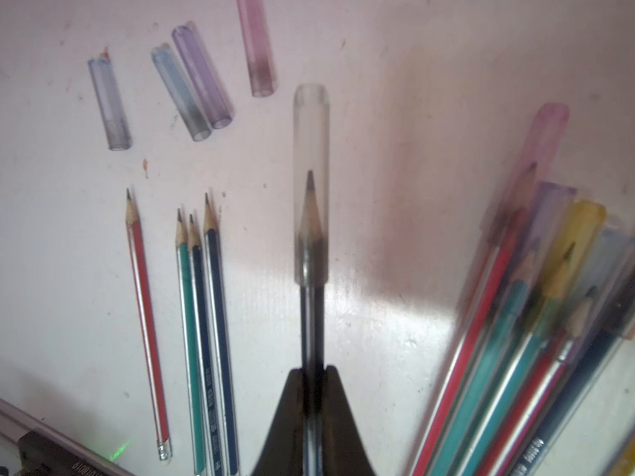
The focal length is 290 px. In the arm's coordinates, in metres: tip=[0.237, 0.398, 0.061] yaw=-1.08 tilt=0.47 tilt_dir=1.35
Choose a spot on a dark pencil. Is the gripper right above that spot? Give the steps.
Dark pencil: at (313, 319)
Where the gripper would land: (354, 316)
Gap right in the image ≈ 0.001 m
Gap up in the image ≈ 0.025 m
Image right, in the arm's axes = (cos(yaw), sin(yaw)) = (cos(-1.08), sin(-1.08)) = (0.471, -0.882)
Image up, in the arm's axes = (-sin(yaw), cos(yaw)) = (0.882, 0.471)
Move = gap right × image right + gap up × image up = 0.001 × (0.471, -0.882) + 0.025 × (0.882, 0.471) = (0.023, 0.011) m
New position = tip + move = (0.237, 0.398) + (0.023, 0.011) = (0.260, 0.409) m
Distance to move = √(0.023² + 0.011²) = 0.025 m
Lined up (within 0.02 m)? 0.025 ≥ 0.02, so no
